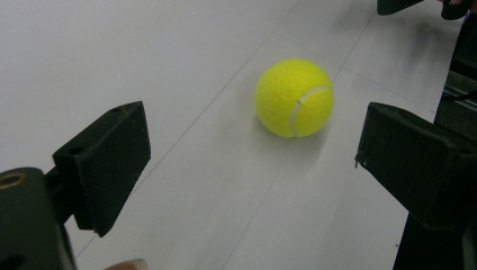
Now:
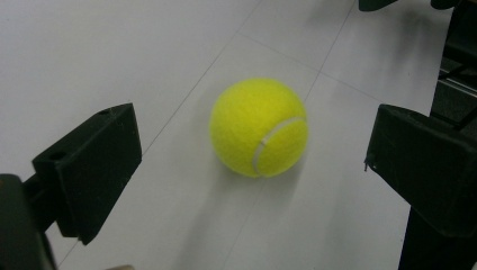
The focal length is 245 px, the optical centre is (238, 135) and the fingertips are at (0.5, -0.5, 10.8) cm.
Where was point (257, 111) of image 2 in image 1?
[296, 78]
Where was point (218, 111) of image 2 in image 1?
[265, 81]
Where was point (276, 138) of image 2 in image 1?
[310, 99]
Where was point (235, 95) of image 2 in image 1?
[279, 68]
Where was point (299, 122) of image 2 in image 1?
[328, 90]
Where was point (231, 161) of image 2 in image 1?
[273, 118]
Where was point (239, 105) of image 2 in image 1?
[282, 74]
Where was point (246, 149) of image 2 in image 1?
[287, 106]
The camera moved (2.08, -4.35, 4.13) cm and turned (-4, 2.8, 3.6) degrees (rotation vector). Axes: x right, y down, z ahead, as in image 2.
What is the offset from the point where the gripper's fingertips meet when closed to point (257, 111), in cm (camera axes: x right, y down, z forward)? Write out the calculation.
In image 1: (296, 78)
Lens distortion: small
Without the rotation = (296, 78) rotated by (4, -2.8, -3.6) degrees = (280, 57)
Parallax in y = 57 − 111 = -54 px
Pixels from centre = 57 − 135 = -78 px
Depth = (focal length × move down − pixels from centre × move ahead) ÷ parallax = (245 × (-4.35) − (-78) × 4.13) ÷ (-54) = (-1065.75 − (-322.14)) ÷ (-54) = -743.61 ÷ (-54) = 13.8 cm
Right of the camera = (x − centre x) × depth ÷ focal length = (257 − 238) × 13.8 ÷ 245 = 1.1 cm
Down from the camera = (y − centre y) × depth ÷ focal length = (111 − 135) × 13.8 ÷ 245 = -1.4 cm
Offset = (right, down, depth) − fingertips = (1.1, -1.4, 13.8) − (0.5, -0.5, 10.8) = (0.6, -0.9, 3.0) cm
Between the fingers? no
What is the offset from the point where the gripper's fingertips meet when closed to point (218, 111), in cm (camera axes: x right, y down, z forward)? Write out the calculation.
In image 1: (265, 81)
Lens distortion: small
Without the rotation = (265, 81) rotated by (4, -2.8, -3.6) degrees = (249, 62)
Parallax in y = 62 − 111 = -49 px
Pixels from centre = 62 − 135 = -73 px
Depth = (focal length × move down − pixels from centre × move ahead) ÷ parallax = (245 × (-4.35) − (-73) × 4.13) ÷ (-49) = (-1065.75 − (-301.49)) ÷ (-49) = -764.26 ÷ (-49) = 15.6 cm
Right of the camera = (x − centre x) × depth ÷ focal length = (218 − 238) × 15.6 ÷ 245 = -1.3 cm
Down from the camera = (y − centre y) × depth ÷ focal length = (111 − 135) × 15.6 ÷ 245 = -1.5 cm
Offset = (right, down, depth) − fingertips = (-1.3, -1.5, 15.6) − (0.5, -0.5, 10.8) = (-1.8, -1.0, 4.8) cm
Between the fingers? no
